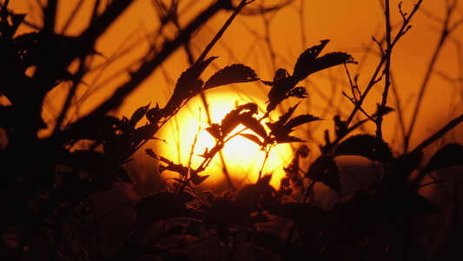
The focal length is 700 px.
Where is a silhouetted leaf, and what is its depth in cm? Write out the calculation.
Position in the image: (161, 208)
Opposite edges: (134, 216), (195, 197)
Size in the image = sqrt((195 - 134)^2 + (216 - 197)^2) = 64 px
Real size ≈ 5.7 cm
Depth = focal length * real size / size in the image = 700 * 5.7 / 64 = 62.3 cm
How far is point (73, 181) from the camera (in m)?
0.652
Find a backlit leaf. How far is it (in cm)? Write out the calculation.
Position in the image: (366, 148)
Opposite edges: (339, 144), (392, 153)
Size in the image = sqrt((392 - 339)^2 + (153 - 144)^2) = 54 px
Real size ≈ 4.8 cm
Depth = focal length * real size / size in the image = 700 * 4.8 / 54 = 62.2 cm
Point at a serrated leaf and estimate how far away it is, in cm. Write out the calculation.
Position in the image: (96, 166)
Opposite edges: (62, 155), (130, 177)
Size in the image = sqrt((130 - 62)^2 + (177 - 155)^2) = 71 px
Real size ≈ 5.9 cm
Depth = focal length * real size / size in the image = 700 * 5.9 / 71 = 58.2 cm
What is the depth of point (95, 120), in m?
0.564
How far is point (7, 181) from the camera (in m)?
0.547
